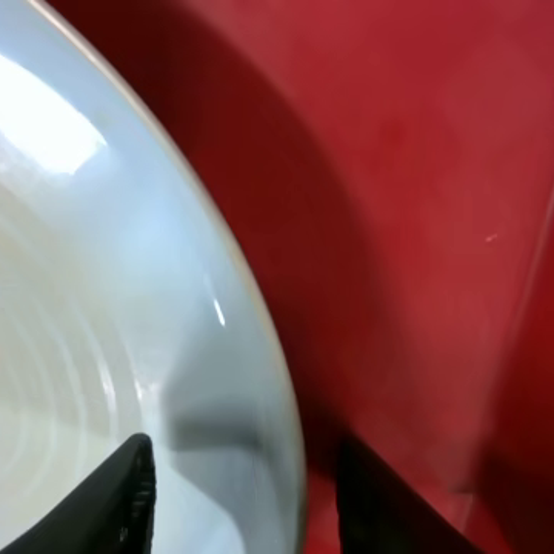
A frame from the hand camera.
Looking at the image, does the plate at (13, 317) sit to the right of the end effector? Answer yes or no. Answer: No.
